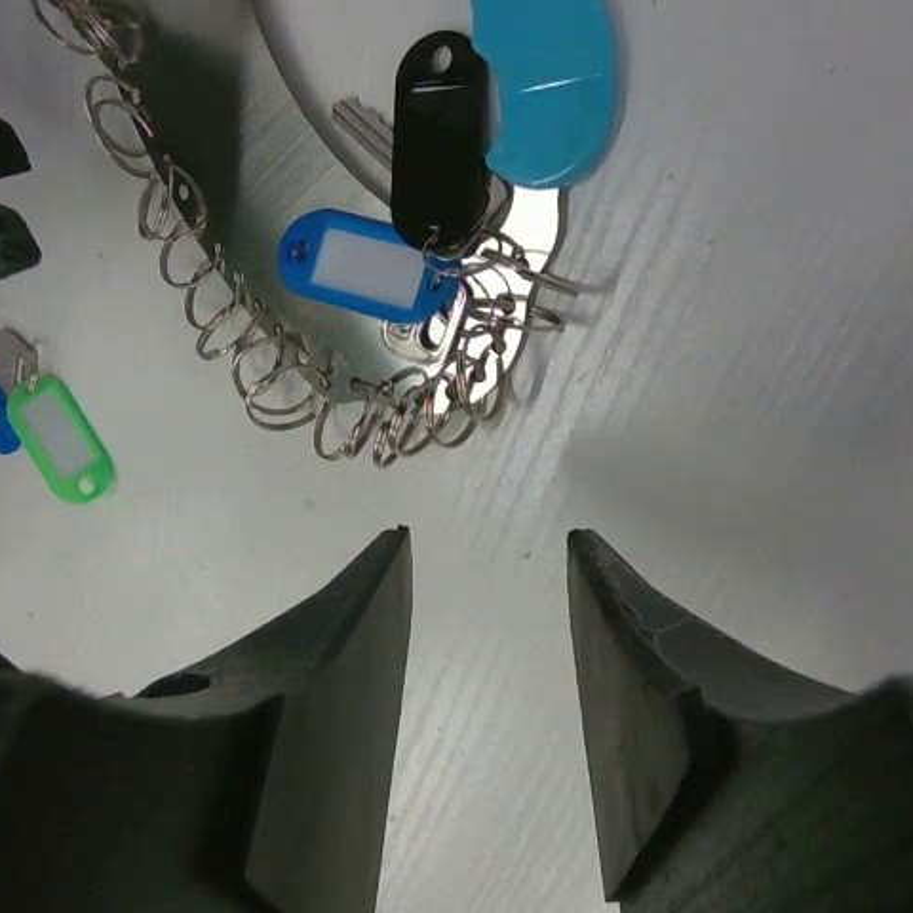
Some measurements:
Q1. What is the depth value of the blue tag at x=349, y=261 in cm? Reply in plain English.
A1. The depth is 18 cm.

Q2. To grasp the blue tag at x=349, y=261, what opening width is needed in cm? Reply in plain English.
A2. I'd say 2 cm.

Q3. Measure how far the light-blue grip at x=550, y=52 and the black tag at x=442, y=124 are from each other. Report lengths in cm. Reply in plain English.
A3. Roughly 3 cm.

